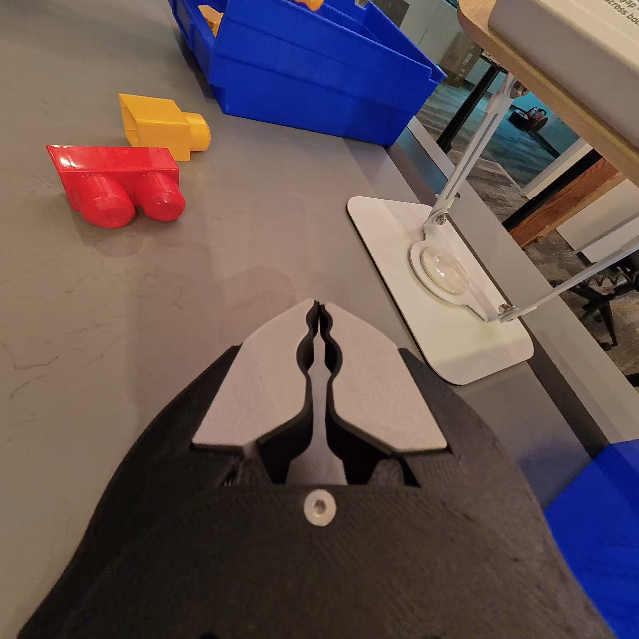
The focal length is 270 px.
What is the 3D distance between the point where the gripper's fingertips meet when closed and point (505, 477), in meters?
0.104

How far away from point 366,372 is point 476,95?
1367 millimetres

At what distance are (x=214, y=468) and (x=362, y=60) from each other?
1.294 feet

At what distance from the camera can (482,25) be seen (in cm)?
19.2

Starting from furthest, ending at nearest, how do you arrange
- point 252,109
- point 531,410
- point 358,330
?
point 252,109 > point 531,410 > point 358,330

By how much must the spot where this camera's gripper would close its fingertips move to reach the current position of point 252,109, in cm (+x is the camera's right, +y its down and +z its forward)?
(-7.5, -22.4, 15.1)

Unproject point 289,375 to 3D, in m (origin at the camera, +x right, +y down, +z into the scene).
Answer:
(-0.010, 0.018, 0.084)

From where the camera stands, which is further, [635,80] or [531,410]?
[531,410]

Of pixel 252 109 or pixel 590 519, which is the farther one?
pixel 252 109

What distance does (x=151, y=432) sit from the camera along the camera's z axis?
0.067 metres

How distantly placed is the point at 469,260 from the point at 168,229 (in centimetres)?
32.7

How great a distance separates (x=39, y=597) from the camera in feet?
0.309

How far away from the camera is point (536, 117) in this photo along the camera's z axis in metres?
4.750

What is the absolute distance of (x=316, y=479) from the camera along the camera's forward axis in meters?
0.148

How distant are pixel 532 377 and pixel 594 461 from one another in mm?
80

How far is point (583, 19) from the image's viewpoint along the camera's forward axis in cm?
14.3

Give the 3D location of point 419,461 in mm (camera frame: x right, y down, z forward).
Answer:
(23, 33, 62)

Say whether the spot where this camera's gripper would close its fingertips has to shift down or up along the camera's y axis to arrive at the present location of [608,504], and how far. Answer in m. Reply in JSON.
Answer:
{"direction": "down", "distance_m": 0.122}

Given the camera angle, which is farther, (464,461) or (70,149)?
(70,149)

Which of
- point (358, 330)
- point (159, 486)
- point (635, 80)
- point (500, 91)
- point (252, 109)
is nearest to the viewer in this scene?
point (159, 486)

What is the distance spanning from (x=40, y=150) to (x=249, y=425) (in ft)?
0.820

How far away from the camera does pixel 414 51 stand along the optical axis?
374 millimetres

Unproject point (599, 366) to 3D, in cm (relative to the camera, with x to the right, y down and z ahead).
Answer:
(35.4, 5.9, 33.8)

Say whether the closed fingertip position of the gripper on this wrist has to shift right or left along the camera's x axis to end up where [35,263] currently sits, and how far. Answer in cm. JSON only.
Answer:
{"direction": "left", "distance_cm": 15.6}

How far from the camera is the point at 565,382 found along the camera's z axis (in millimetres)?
289

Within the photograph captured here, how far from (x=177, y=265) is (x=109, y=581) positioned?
0.559 feet

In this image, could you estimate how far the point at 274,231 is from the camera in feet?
0.762
